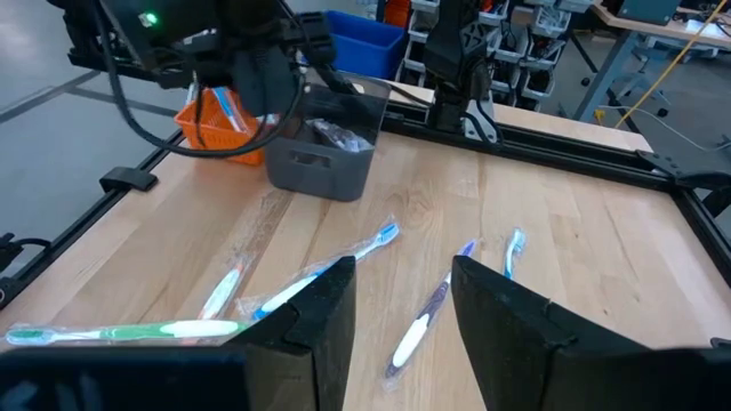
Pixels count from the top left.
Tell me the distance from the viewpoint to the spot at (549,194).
52.8 cm
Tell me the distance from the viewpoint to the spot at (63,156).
168.4 cm
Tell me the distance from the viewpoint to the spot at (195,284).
35.3 cm
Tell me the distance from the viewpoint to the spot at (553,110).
259.6 cm
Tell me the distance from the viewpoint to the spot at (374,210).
46.0 cm
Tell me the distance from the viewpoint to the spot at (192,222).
41.0 cm
